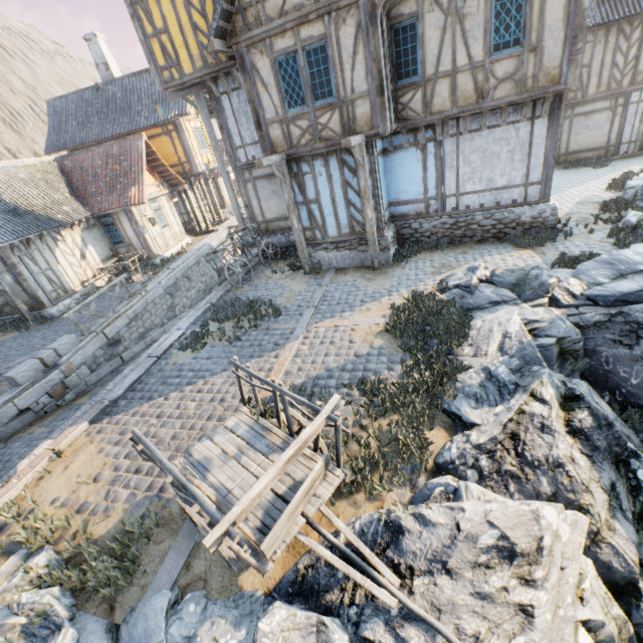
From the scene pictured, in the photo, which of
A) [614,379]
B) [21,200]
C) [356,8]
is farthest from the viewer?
[21,200]

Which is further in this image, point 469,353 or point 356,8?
point 356,8

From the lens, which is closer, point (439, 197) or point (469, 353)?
point (469, 353)

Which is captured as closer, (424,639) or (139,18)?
(424,639)

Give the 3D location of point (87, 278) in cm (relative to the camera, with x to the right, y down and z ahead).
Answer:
(-1193, -218, 1642)

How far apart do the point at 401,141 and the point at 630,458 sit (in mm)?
10031

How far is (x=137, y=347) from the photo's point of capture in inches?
516

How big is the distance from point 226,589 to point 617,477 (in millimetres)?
5454

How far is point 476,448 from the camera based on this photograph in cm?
437

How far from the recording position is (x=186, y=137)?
19781 mm

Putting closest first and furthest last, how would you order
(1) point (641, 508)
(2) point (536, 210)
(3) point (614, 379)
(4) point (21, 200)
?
(1) point (641, 508) < (3) point (614, 379) < (2) point (536, 210) < (4) point (21, 200)

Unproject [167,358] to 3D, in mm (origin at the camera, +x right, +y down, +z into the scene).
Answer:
(-4306, 1024, 8977)

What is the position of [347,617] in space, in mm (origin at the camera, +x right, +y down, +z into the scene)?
(254, 2932, 3186)

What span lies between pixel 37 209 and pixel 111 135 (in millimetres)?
7889

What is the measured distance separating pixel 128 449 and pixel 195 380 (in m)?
1.99

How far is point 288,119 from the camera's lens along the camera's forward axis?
9.67m

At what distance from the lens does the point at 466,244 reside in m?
11.3

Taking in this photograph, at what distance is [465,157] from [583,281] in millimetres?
5351

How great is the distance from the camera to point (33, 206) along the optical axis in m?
14.7

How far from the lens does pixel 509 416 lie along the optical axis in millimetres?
4551

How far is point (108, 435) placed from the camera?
22.0 feet

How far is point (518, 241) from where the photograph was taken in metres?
10.0

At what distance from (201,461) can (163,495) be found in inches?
56.5
